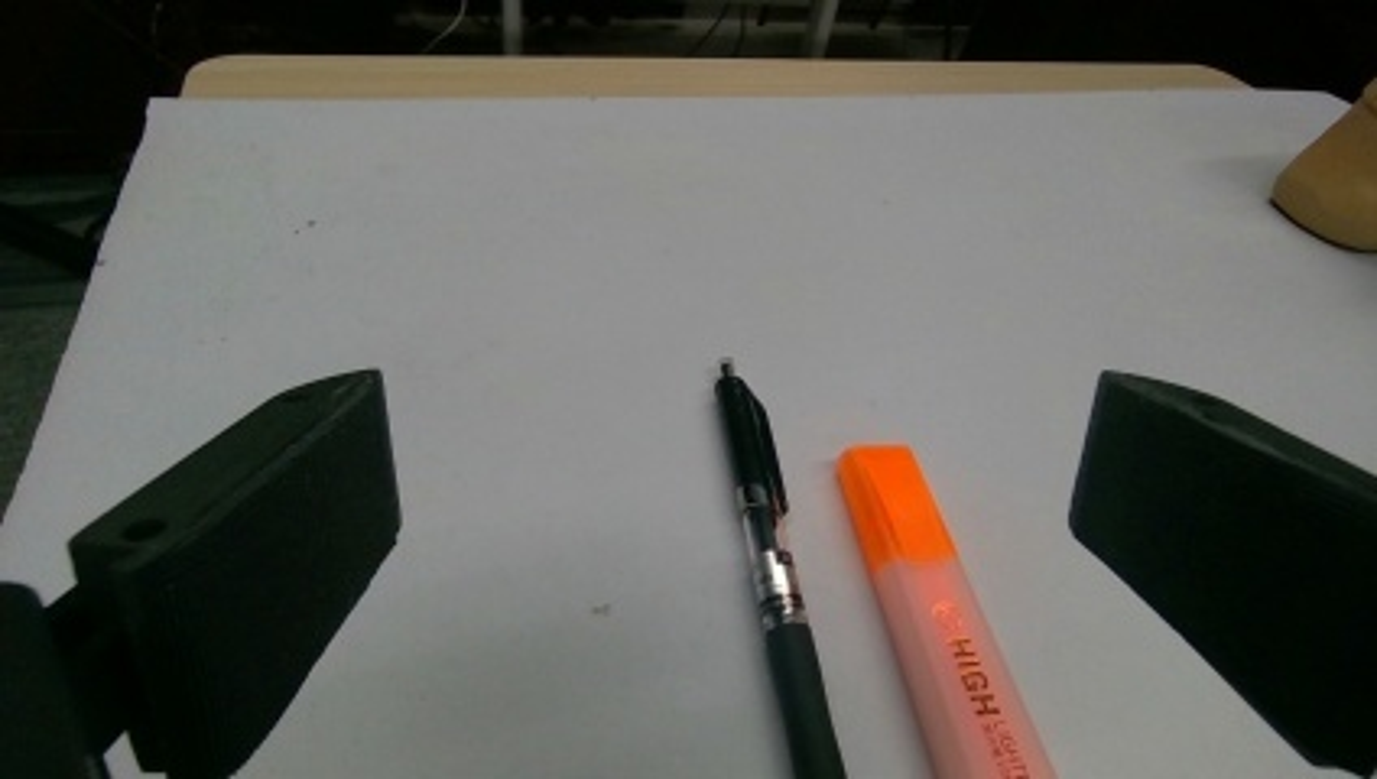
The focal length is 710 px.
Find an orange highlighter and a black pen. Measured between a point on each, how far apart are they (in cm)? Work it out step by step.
Orange highlighter: pixel (982, 741), depth ≈ 16.0 cm
Black pen: pixel (807, 689), depth ≈ 16.6 cm
Difference across the image ≈ 4.0 cm
Depth difference = 16.6 − 16.0 = 0.6 cm
Distance = √(difference across the image² + depth difference²) = √(4.0² + 0.6²) = 4.0 cm
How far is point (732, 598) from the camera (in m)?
0.189
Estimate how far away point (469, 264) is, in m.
0.266
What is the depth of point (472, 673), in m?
0.165
